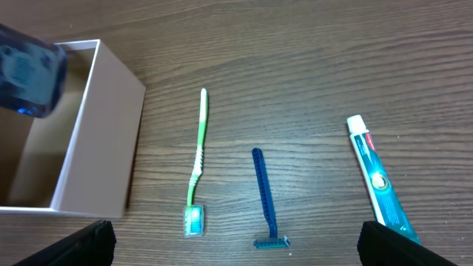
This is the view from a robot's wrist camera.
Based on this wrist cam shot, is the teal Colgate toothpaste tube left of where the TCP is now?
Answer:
No
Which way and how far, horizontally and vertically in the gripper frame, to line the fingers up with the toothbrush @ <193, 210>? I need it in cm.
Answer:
Left by 4.8 centimetres, down by 12.9 centimetres
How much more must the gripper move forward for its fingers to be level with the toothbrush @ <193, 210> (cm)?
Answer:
17.0 centimetres
